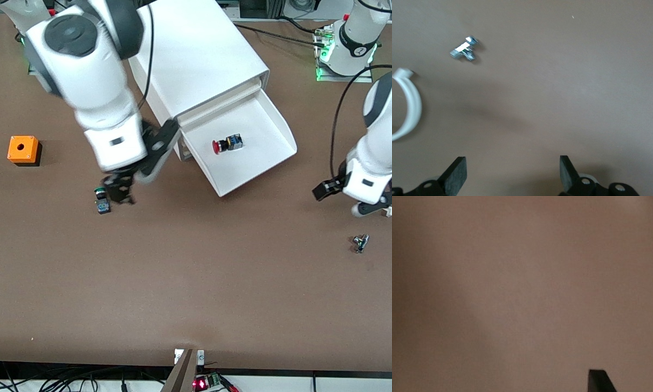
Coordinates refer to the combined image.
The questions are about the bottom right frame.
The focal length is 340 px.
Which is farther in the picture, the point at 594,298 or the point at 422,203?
the point at 594,298

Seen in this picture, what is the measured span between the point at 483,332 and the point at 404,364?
12.1cm

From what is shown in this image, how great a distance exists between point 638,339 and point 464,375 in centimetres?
27.6

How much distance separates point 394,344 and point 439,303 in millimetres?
85

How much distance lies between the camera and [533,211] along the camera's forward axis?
1.653 feet

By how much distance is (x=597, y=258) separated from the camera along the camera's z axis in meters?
0.53

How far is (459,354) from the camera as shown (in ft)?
1.65

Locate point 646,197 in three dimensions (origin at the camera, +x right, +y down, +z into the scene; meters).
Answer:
(0.201, -0.156, 0.532)

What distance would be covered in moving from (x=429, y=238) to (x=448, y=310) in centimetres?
11.0

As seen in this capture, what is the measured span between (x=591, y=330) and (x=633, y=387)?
113 millimetres

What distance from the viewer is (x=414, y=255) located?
0.48 meters

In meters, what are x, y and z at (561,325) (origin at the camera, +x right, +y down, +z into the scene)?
(0.059, 0.047, 0.523)

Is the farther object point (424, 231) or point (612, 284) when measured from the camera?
point (612, 284)

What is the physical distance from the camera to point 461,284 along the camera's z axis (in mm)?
495

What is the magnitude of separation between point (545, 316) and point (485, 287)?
0.334ft

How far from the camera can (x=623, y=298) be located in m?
0.54

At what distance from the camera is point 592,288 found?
0.53m

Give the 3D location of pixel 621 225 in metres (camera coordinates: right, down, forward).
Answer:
(0.157, -0.110, 0.528)

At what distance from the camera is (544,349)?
52.1 cm

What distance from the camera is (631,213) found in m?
0.53
